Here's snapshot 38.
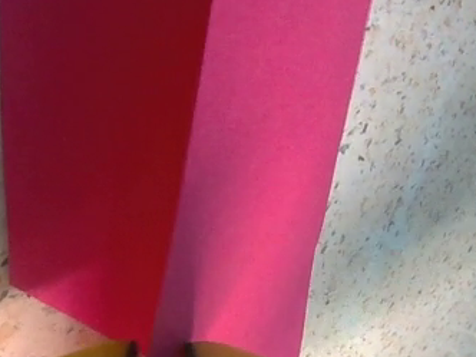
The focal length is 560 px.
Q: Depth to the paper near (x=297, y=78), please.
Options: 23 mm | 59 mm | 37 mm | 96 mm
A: 96 mm
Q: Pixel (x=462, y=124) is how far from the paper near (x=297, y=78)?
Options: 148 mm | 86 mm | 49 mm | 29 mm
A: 148 mm
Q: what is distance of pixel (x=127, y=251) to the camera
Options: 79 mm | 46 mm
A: 79 mm
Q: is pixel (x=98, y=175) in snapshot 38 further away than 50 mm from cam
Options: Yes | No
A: Yes
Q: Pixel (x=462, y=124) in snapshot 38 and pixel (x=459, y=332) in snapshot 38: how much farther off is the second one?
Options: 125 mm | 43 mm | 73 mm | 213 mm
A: 125 mm
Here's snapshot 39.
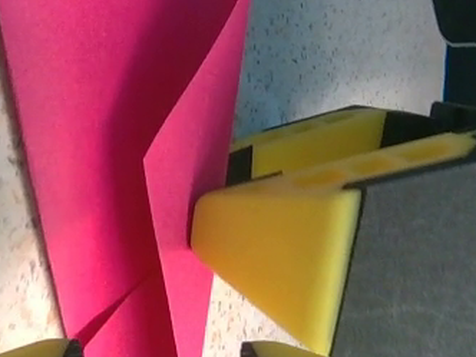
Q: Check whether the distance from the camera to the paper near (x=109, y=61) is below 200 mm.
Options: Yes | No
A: Yes
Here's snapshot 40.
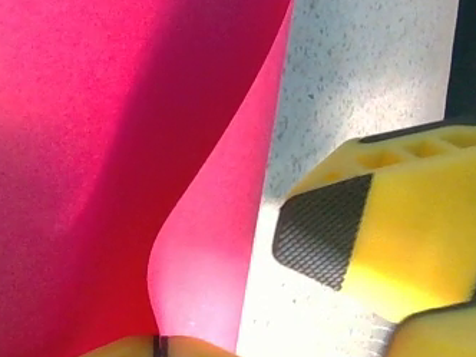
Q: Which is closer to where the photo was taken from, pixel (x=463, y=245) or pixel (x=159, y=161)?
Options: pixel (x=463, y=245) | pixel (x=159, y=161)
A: pixel (x=159, y=161)
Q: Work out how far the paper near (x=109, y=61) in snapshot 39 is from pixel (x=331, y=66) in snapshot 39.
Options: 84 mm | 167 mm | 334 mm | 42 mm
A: 167 mm
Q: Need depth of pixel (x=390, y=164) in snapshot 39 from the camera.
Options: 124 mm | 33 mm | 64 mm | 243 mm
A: 124 mm
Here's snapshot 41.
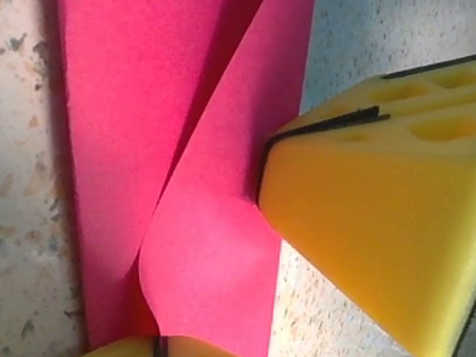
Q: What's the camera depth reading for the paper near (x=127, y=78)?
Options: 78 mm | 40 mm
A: 78 mm
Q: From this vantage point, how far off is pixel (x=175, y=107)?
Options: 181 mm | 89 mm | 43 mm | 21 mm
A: 89 mm
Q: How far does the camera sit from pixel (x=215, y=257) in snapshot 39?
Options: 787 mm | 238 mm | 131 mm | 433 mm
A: 131 mm
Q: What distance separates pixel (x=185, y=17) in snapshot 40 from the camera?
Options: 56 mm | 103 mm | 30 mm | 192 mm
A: 103 mm
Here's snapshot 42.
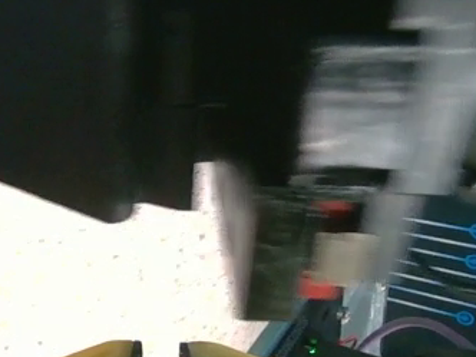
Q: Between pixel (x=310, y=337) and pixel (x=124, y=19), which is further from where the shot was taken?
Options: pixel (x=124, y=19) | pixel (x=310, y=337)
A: pixel (x=310, y=337)
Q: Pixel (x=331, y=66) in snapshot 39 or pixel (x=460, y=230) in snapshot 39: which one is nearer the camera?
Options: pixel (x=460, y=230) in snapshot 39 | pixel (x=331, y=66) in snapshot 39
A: pixel (x=460, y=230) in snapshot 39
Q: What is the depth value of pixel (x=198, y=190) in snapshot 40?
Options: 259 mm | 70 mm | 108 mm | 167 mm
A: 108 mm
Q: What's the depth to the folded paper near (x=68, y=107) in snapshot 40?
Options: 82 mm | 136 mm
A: 82 mm
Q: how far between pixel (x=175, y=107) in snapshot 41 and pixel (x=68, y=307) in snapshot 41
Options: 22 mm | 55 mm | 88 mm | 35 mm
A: 35 mm
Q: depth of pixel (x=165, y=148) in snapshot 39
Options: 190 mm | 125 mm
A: 125 mm
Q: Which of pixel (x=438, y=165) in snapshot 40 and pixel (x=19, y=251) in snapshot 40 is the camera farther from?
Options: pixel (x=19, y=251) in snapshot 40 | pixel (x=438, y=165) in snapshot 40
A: pixel (x=438, y=165) in snapshot 40
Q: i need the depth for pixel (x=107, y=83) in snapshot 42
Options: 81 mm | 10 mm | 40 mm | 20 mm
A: 81 mm
